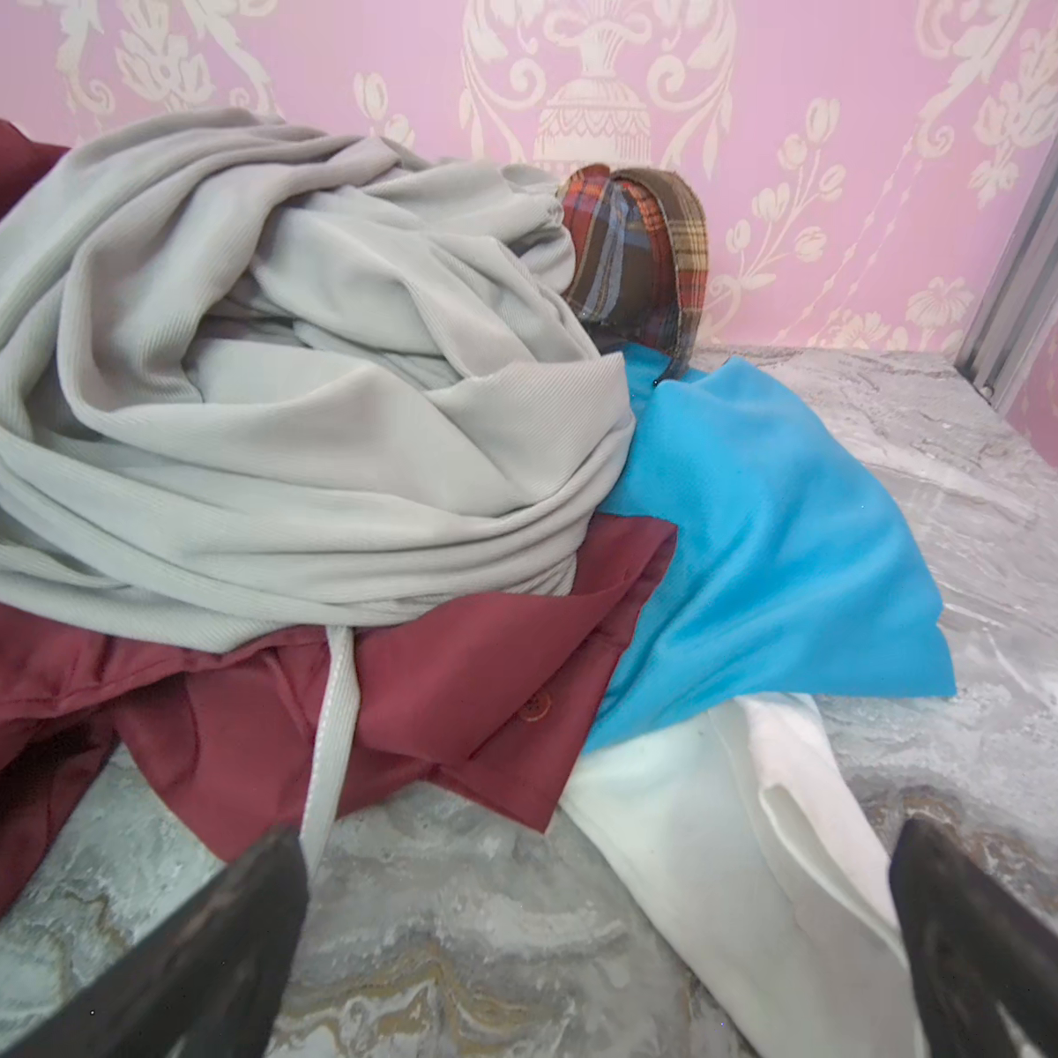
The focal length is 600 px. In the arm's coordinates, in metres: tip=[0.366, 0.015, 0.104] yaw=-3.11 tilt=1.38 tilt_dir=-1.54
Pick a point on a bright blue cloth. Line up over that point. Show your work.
Bright blue cloth: pixel (796, 600)
Spot straight below the gripper: (574, 1037)
Error right in the picture ≈ 0.075 m
Error up in the picture ≈ 0.104 m
Picture right, in the arm's axes = (cos(yaw), sin(yaw)) = (cos(-3.11), sin(-3.11)) = (-1.000, -0.032)
Picture up, in the arm's axes = (-sin(yaw), cos(yaw)) = (0.032, -1.000)
Move = error right × picture right + error up × picture up = 0.075 × (-1.000, -0.032) + 0.104 × (0.032, -1.000) = (-0.072, -0.106) m
Goal = tip + move = (0.366, 0.015) + (-0.072, -0.106) = (0.294, -0.091) m
Length of the move = √((-0.072)² + (-0.106)²) = 0.128 m
Lined up already (within 0.02 m)? 0.128 ≥ 0.02, so no
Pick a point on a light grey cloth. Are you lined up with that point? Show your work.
Light grey cloth: pixel (214, 354)
Spot straight below the gripper: (574, 1037)
Error right in the picture ≈ -0.120 m
Error up in the picture ≈ 0.139 m
Picture right, in the arm's axes = (cos(yaw), sin(yaw)) = (cos(-3.11), sin(-3.11)) = (-1.000, -0.032)
Picture up, in the arm's axes = (-sin(yaw), cos(yaw)) = (0.032, -1.000)
Move = error right × picture right + error up × picture up = -0.120 × (-1.000, -0.032) + 0.139 × (0.032, -1.000) = (0.124, -0.135) m
Goal = tip + move = (0.366, 0.015) + (0.124, -0.135) = (0.490, -0.120) m
Length of the move = √(0.124² + (-0.135)²) = 0.183 m
Lined up (within 0.02 m)? 0.183 ≥ 0.02, so no
